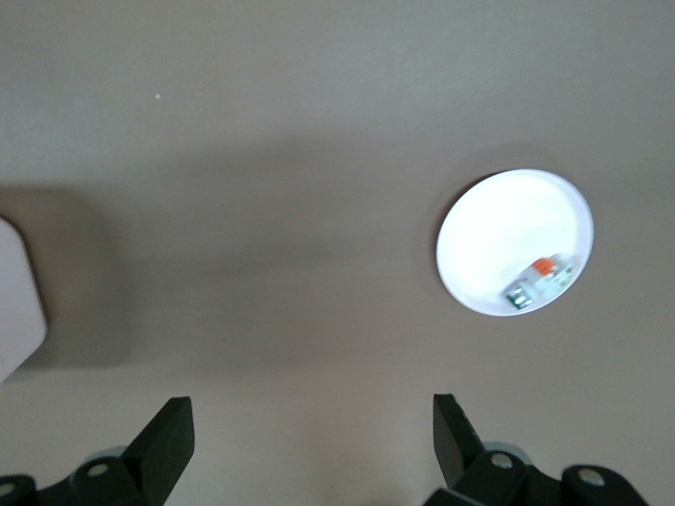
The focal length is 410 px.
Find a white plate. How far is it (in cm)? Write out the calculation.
Position in the image: (523, 215)
Opposite edges: (458, 299), (572, 185)
Size in pixels = sqrt((572 - 458)^2 + (299 - 185)^2) = 161 px
Real size: about 18.8 cm
Depth = focal length * real size / size in pixels = 410 * 18.8 / 161 = 47.9 cm
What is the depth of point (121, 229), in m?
0.502
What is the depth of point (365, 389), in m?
0.581
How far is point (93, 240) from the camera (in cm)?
50.6
